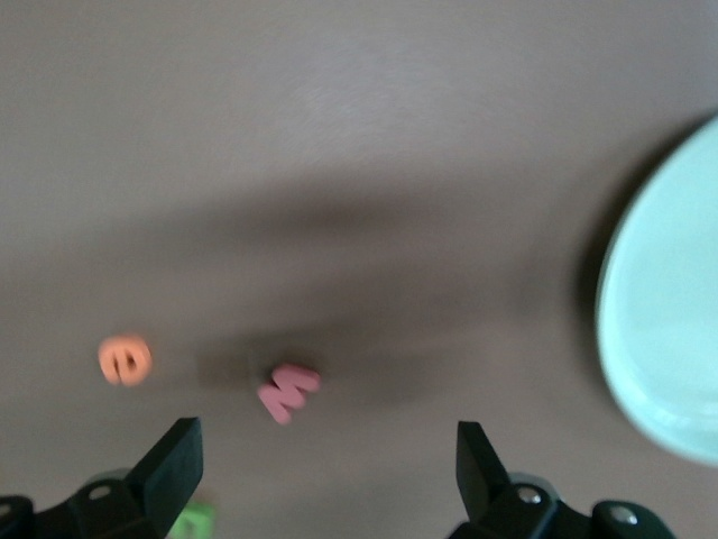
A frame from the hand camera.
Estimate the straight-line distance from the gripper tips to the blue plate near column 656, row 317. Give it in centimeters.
roughly 18.9 centimeters

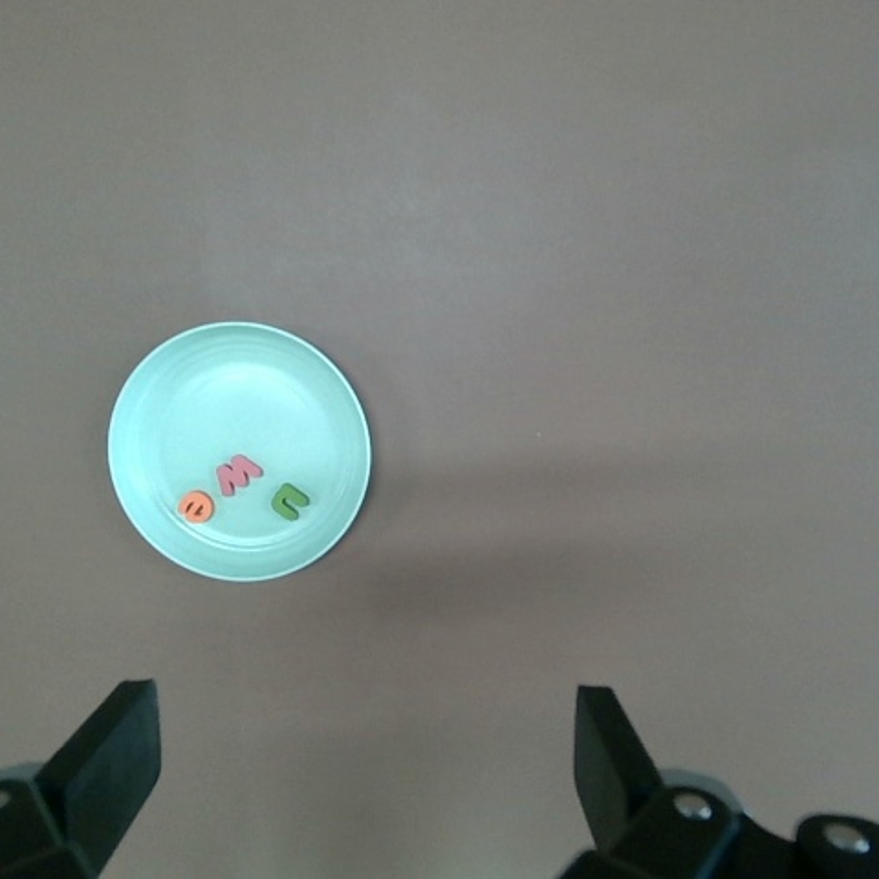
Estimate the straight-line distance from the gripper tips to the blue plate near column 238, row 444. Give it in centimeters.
roughly 41.5 centimeters

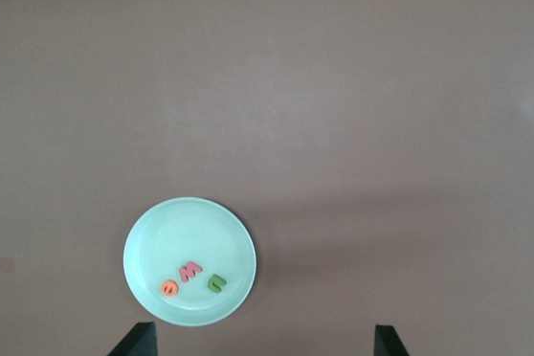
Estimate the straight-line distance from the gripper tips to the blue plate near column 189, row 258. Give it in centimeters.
roughly 43.8 centimeters

